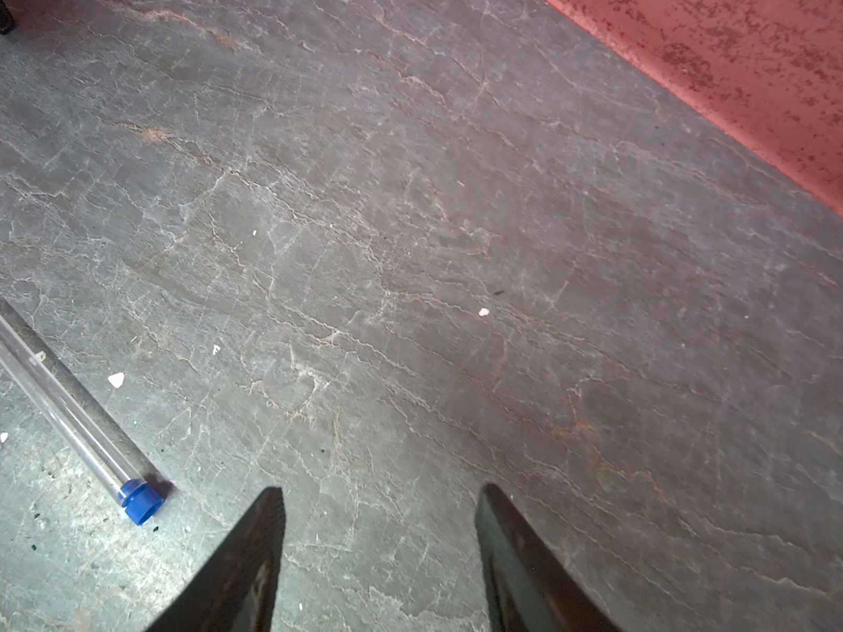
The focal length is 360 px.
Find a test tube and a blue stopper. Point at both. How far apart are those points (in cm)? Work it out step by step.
Test tube: at (106, 462), depth ~ 20.0 cm
Blue stopper: at (141, 503), depth ~ 19.0 cm
Offset in the image plane ~ 3.1 cm
Depth offset = 20.0 - 19.0 = 1.0 cm
Total distance = sqrt(offset in the image plane**2 + depth offset**2) = sqrt(3.1**2 + 1.0**2) = 3.3 cm
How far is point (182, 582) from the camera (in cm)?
19.5
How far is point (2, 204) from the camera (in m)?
0.241
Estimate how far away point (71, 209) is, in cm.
24.4
